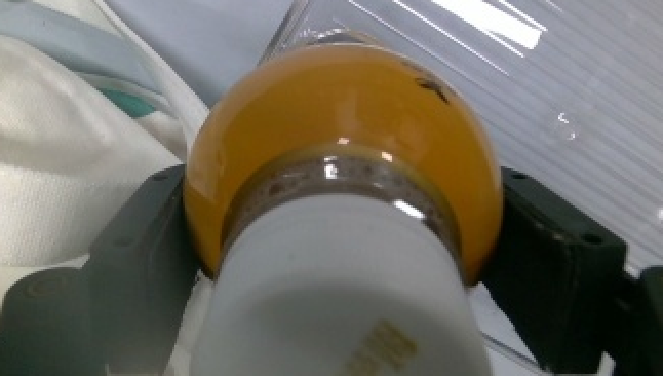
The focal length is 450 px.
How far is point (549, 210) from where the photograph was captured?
0.282ft

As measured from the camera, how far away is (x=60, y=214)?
0.329 feet

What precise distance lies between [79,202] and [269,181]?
5.9cm

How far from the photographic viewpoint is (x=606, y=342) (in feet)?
0.26

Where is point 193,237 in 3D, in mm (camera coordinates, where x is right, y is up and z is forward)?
(-27, -10, 87)

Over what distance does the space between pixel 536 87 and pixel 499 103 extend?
0.056ft

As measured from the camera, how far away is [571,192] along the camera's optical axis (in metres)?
0.22

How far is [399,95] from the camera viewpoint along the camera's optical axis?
77 millimetres

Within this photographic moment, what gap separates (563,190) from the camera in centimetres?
22.3

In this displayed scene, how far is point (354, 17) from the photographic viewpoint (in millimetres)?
191

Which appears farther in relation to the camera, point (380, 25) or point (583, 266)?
point (380, 25)

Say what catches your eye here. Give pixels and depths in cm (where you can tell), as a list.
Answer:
- orange bulb [347,142]: 7.4 cm
- clear plastic tray [526,54]

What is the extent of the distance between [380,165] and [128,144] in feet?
0.37

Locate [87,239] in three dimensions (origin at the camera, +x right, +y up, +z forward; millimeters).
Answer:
(-60, -13, 105)

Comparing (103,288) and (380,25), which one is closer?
(103,288)

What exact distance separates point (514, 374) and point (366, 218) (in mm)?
246

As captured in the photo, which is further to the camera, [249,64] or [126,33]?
[249,64]

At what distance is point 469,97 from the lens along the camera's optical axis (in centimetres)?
20.6
